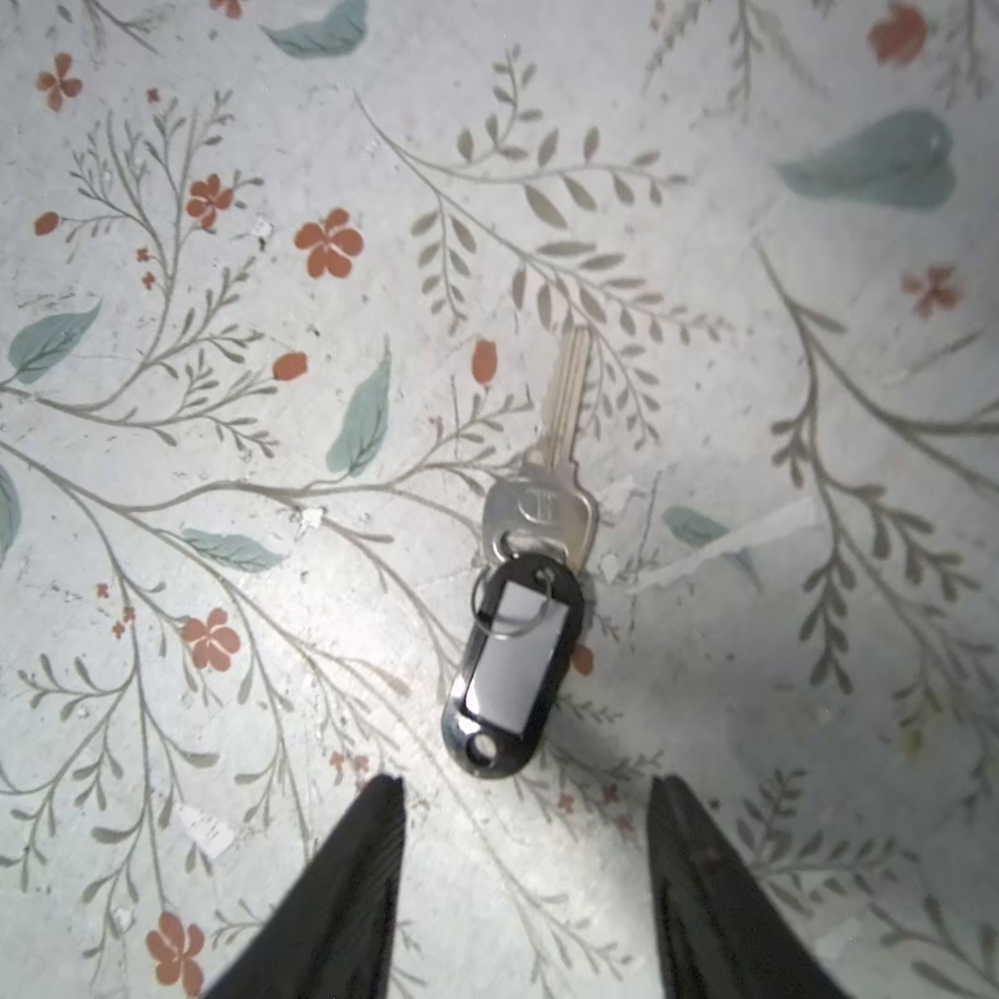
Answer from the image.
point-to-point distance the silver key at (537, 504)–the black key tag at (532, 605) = 2.1 cm
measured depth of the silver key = 12.5 cm
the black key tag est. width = 2.2 cm
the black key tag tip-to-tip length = 4.9 cm
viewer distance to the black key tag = 12.2 cm
